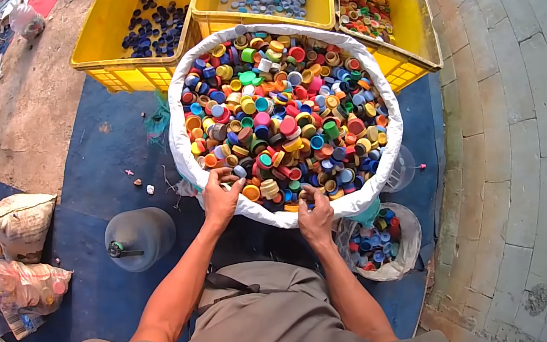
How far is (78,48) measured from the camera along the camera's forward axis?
0.64 metres

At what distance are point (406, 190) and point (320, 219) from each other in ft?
3.90

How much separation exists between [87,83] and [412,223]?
2.08 metres

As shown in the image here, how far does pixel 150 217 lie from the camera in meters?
1.04

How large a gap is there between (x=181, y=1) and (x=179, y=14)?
87 mm

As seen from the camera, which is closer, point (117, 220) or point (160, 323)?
point (160, 323)

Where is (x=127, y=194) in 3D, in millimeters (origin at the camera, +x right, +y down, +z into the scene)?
(-838, 133, 1319)

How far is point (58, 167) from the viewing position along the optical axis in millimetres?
1280

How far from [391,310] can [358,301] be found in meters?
1.37

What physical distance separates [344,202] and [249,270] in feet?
0.92

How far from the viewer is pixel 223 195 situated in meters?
0.50

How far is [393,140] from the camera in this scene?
2.041 feet

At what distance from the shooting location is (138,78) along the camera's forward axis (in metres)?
0.81

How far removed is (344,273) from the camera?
0.45 metres

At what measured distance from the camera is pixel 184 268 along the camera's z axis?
0.42 meters

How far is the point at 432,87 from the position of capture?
1.63 meters

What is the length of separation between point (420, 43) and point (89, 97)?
6.116ft

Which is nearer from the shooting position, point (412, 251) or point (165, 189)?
point (412, 251)

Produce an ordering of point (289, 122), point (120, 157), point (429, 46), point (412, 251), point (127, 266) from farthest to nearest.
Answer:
point (120, 157) → point (412, 251) → point (127, 266) → point (429, 46) → point (289, 122)

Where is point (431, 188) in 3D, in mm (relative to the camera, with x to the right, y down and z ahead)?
(1076, 111, 1520)

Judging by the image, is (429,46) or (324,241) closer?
(324,241)

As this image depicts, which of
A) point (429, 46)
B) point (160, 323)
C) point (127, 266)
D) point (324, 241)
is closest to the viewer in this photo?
point (160, 323)

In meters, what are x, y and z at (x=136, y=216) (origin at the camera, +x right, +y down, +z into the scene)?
(-0.593, 0.196, 1.009)
